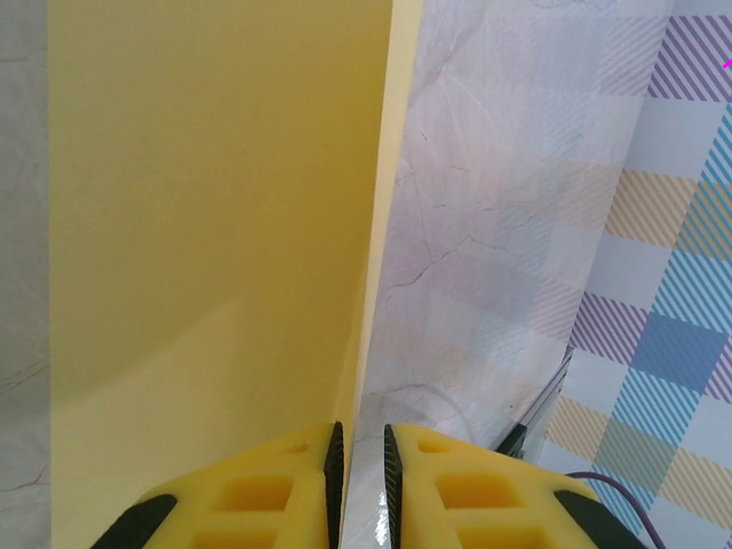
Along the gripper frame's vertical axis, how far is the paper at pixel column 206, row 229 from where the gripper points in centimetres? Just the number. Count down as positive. -3.6
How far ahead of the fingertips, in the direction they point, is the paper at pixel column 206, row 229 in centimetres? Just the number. 3.3
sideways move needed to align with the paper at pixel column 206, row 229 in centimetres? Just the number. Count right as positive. -3.7
